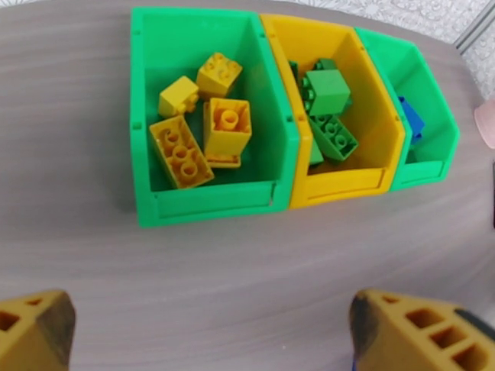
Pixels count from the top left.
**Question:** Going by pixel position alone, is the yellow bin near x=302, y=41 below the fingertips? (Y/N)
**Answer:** N.

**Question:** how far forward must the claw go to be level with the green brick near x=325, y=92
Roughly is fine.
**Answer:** 22 centimetres.

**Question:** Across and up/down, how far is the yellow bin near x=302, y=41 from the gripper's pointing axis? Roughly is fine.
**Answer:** Right: 10 centimetres; up: 5 centimetres.

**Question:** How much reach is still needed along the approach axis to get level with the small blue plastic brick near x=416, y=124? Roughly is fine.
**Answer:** 22 centimetres.

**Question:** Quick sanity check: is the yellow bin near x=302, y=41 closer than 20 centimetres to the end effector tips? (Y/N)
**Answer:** N.

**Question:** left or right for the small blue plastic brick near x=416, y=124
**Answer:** Right.

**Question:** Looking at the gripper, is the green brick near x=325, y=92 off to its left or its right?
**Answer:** Right.

